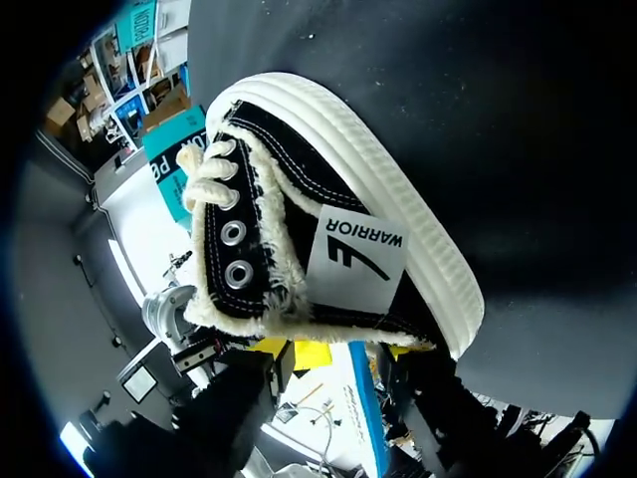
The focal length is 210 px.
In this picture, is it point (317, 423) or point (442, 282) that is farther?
point (317, 423)

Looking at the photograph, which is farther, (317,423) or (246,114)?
(317,423)

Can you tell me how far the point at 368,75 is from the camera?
6.9 centimetres

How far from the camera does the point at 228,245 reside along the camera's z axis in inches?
3.25

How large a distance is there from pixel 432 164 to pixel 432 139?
0.012 m

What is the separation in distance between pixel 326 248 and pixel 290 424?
309.5 centimetres

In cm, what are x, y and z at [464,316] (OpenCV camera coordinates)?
(6.0, 2.9, 7.9)

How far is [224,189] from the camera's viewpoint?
8.8 cm

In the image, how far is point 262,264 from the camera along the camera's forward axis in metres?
0.082

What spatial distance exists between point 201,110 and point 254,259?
1.440 feet

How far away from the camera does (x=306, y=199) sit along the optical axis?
90 millimetres

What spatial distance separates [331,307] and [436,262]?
4.8cm

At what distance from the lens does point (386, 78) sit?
0.213 feet

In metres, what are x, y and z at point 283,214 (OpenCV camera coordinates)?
(-0.022, -0.017, 0.090)

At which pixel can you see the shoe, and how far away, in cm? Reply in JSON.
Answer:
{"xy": [338, 199], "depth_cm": 9.0}

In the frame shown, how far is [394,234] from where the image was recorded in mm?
82

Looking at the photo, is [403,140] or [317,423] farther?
[317,423]

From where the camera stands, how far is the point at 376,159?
90 millimetres
